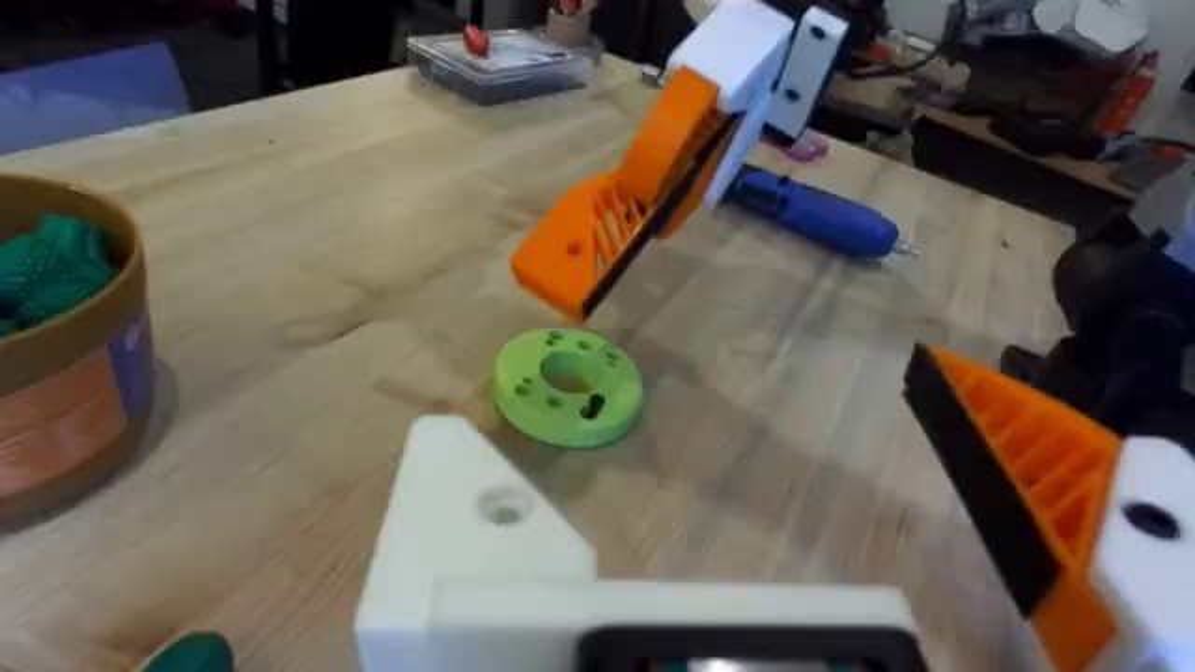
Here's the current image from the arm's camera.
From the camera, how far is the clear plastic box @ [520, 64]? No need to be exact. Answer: 79 cm
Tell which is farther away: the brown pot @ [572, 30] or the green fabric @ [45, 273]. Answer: The brown pot
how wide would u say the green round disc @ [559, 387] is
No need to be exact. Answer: 9 cm
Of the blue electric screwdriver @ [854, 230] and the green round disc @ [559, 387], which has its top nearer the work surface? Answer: The green round disc
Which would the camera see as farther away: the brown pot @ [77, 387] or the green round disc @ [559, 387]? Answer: The green round disc
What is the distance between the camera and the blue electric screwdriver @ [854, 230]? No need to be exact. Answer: 61 cm
